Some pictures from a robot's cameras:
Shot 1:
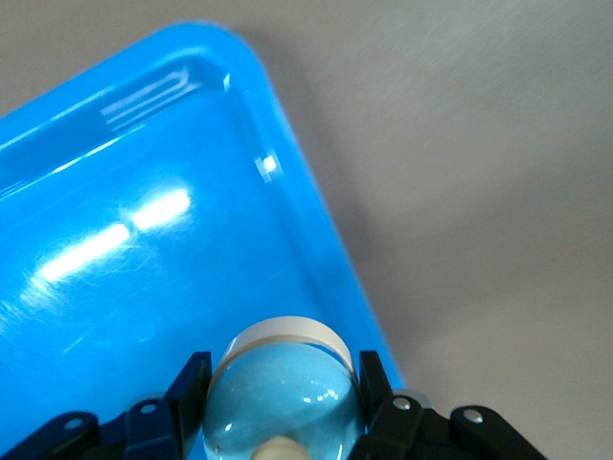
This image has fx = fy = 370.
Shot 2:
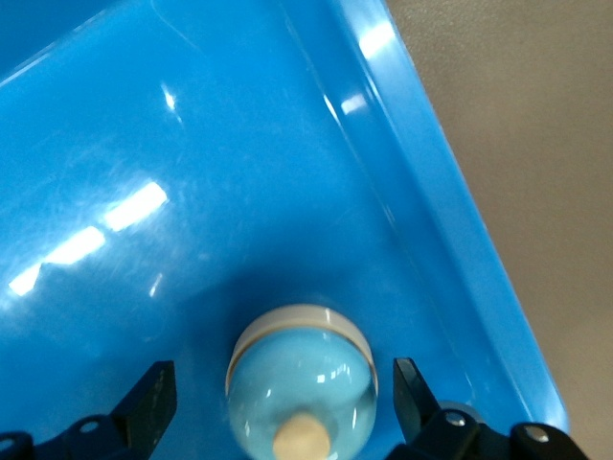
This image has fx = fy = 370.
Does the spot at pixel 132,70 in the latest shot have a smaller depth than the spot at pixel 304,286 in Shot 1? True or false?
true
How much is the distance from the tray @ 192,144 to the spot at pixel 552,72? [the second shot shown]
14.0 cm
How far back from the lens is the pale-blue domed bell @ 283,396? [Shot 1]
11.4 cm
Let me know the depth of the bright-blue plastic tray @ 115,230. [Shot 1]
21.7 cm
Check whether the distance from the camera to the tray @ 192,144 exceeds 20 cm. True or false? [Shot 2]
false
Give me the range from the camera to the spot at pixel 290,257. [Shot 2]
15.4 cm
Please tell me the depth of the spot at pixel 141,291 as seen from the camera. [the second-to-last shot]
22.3 cm
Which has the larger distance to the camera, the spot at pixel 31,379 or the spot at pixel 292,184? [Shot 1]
the spot at pixel 31,379
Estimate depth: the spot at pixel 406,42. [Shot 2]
13.7 cm
